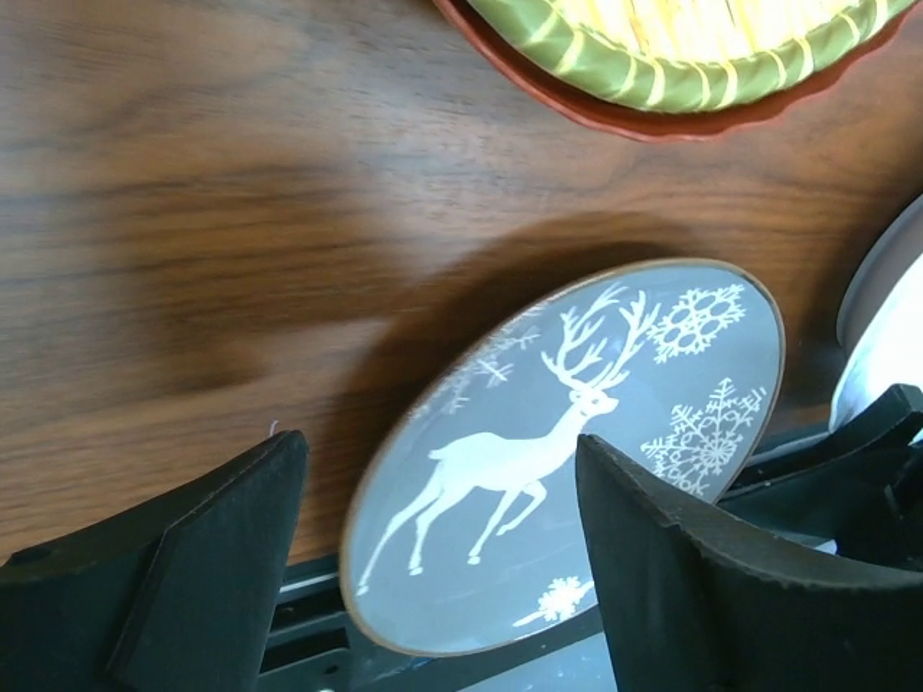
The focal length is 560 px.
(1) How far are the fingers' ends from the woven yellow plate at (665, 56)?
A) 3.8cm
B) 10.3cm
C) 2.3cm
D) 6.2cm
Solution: B
